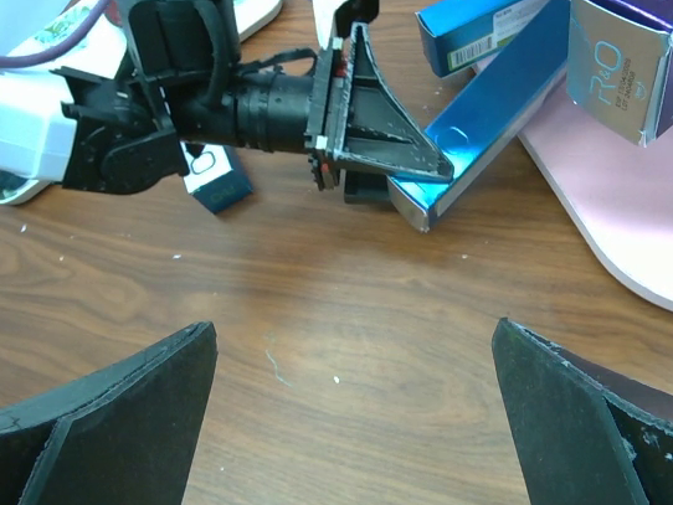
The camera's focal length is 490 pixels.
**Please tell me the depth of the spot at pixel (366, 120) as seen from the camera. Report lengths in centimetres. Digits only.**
33.5

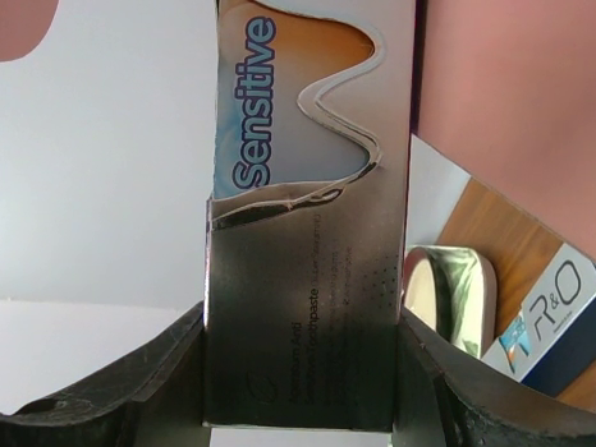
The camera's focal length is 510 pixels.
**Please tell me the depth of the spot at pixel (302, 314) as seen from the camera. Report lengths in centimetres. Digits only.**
11.6

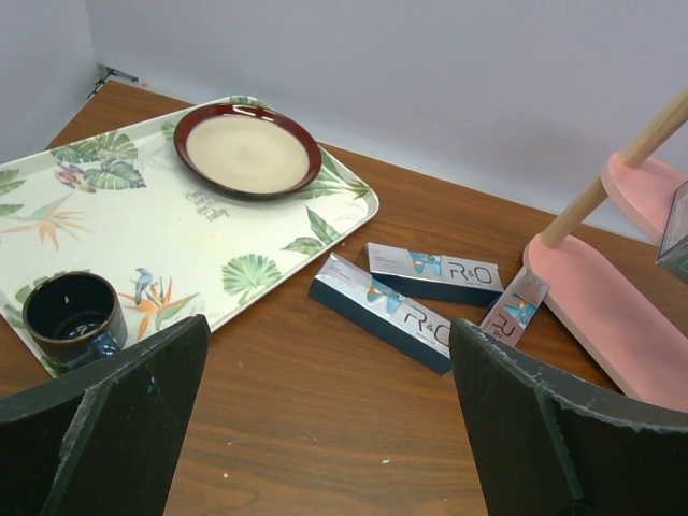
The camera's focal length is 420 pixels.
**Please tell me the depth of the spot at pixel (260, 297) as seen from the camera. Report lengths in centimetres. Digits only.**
45.9

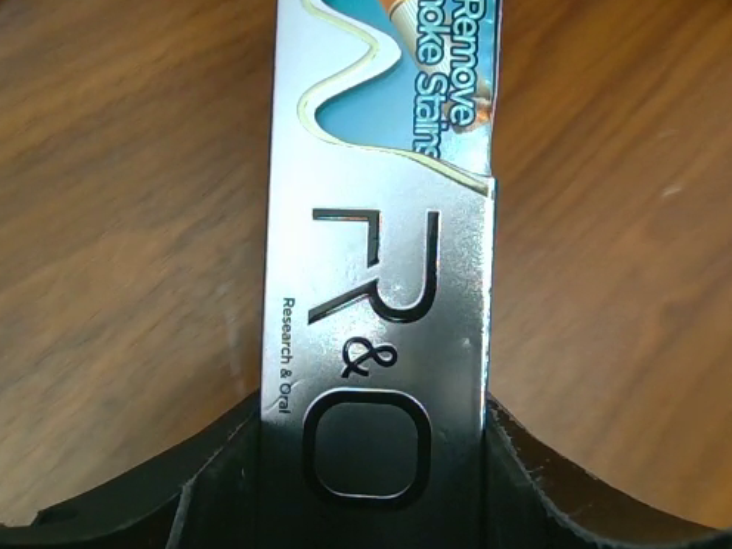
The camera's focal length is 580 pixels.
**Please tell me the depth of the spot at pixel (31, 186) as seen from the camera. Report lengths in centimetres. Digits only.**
16.0

